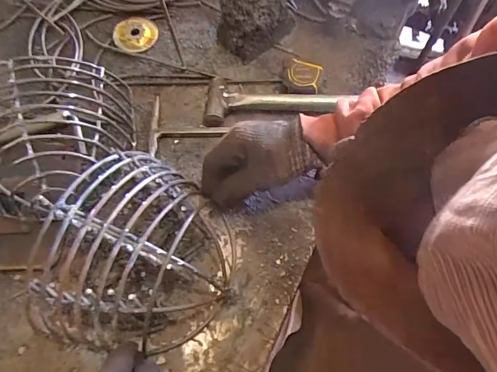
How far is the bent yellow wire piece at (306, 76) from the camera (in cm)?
56.4
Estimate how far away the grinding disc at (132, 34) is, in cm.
64.3
